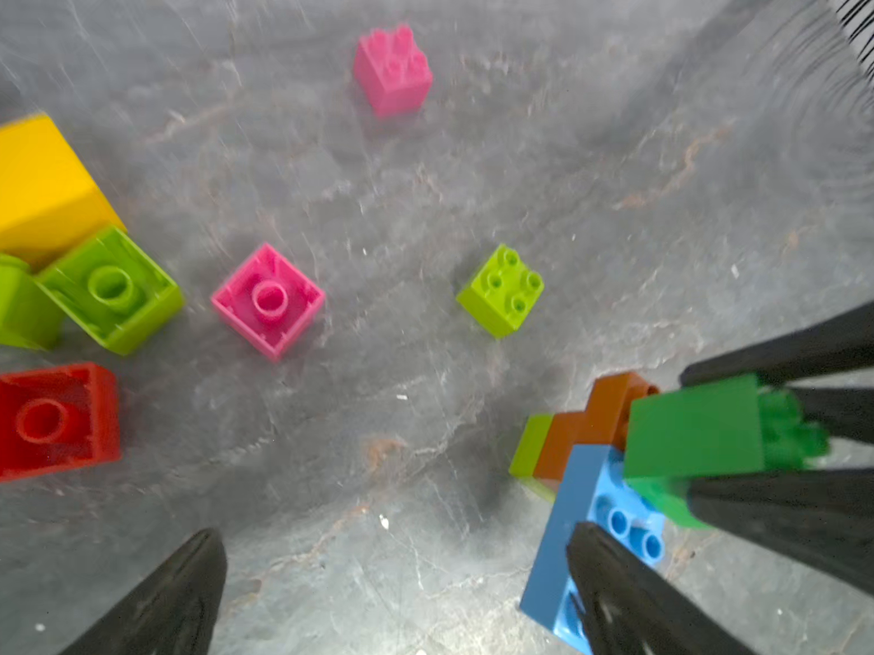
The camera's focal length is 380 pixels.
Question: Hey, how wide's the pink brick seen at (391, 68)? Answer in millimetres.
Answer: About 37 millimetres

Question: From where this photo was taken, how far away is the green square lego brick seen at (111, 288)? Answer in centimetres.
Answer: About 14.1 centimetres

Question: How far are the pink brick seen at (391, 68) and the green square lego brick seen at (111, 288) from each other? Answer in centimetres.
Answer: About 16.6 centimetres

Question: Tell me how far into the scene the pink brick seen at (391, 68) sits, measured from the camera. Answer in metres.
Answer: About 0.198 metres

